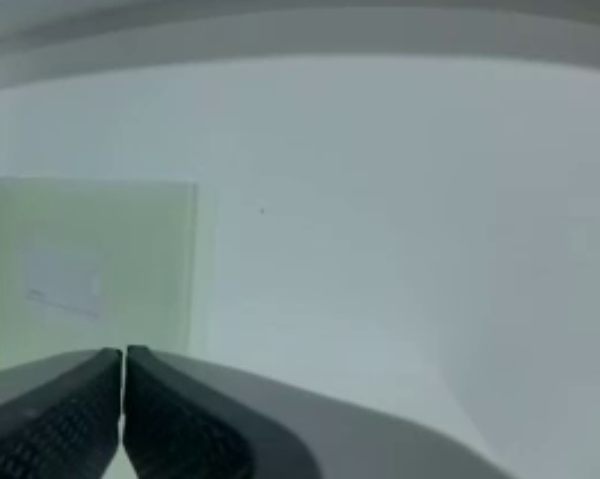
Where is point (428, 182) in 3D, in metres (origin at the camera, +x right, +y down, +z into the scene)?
(0.223, -0.090, 0.630)

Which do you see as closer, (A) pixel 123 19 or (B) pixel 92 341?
(B) pixel 92 341

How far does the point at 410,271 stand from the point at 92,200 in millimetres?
545

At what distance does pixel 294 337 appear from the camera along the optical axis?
652mm

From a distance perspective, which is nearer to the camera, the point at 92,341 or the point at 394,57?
the point at 92,341

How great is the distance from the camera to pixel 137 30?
56.6 centimetres

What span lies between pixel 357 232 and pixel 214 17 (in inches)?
18.88

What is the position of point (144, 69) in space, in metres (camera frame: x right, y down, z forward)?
(-0.285, -0.340, 0.579)

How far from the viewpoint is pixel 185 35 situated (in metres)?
0.575

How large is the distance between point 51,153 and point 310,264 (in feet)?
1.924

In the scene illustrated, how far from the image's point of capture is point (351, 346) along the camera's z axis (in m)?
0.658

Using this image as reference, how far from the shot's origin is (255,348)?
65.2 centimetres

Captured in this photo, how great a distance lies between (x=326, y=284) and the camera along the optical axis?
643 millimetres

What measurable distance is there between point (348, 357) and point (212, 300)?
0.267 meters

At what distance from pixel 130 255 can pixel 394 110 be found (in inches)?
20.74

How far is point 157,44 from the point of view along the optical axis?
0.574m

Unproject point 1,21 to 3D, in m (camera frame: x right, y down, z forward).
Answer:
(-0.628, -0.501, 0.468)

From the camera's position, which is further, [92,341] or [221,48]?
[221,48]

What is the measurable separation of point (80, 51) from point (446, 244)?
2.689ft

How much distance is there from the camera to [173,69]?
0.583 metres

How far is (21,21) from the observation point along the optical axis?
1.635ft
